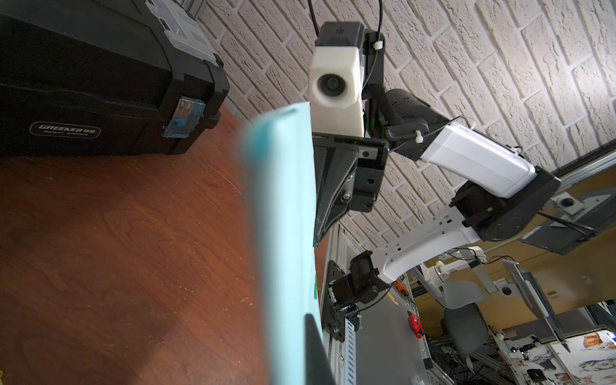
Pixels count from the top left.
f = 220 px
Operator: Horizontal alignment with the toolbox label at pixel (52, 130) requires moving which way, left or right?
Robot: left
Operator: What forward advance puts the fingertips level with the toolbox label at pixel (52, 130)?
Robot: 187 millimeters
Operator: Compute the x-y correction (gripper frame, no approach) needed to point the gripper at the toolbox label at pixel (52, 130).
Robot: left by 282 millimeters; up by 43 millimeters
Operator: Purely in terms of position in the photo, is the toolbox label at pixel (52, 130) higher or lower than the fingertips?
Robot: higher
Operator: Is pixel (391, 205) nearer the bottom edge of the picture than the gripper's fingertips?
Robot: no
